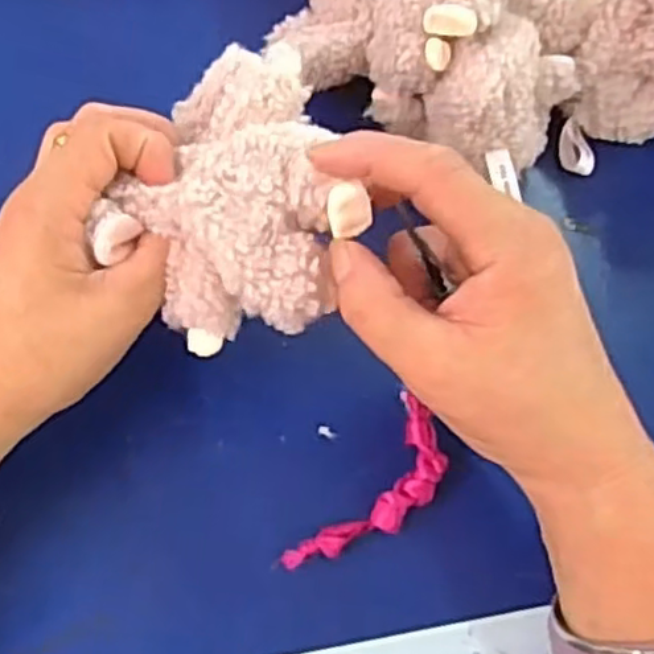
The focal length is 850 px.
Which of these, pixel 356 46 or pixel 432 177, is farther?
pixel 356 46

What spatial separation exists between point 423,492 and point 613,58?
232 millimetres

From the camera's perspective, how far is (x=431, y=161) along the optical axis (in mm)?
283

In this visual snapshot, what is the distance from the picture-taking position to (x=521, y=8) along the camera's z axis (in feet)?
1.395

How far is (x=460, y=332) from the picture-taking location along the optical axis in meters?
0.293

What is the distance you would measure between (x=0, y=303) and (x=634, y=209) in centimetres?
31.3

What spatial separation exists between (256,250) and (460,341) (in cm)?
7.8

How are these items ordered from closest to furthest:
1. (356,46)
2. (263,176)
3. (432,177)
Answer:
1. (432,177)
2. (263,176)
3. (356,46)

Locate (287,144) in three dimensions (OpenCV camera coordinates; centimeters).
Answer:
(-1.5, -6.9, 31.6)

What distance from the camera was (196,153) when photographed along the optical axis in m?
0.327

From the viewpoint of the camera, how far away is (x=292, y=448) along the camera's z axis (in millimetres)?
378

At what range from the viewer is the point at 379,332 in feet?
0.976

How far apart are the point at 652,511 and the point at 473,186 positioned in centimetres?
12.4

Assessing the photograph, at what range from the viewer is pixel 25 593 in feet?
1.098

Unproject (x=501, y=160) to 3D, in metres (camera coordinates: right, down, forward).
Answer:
(0.080, -0.078, 0.399)

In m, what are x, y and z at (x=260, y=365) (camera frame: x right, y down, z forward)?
(-0.031, 0.017, 0.392)

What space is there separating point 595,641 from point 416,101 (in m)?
0.243

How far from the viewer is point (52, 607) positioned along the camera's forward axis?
336mm

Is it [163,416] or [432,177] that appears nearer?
[432,177]

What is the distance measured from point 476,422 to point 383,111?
18.1cm

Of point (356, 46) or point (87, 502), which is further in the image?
point (356, 46)

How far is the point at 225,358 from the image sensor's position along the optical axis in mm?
390

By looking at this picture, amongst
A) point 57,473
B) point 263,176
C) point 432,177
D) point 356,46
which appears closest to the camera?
point 432,177
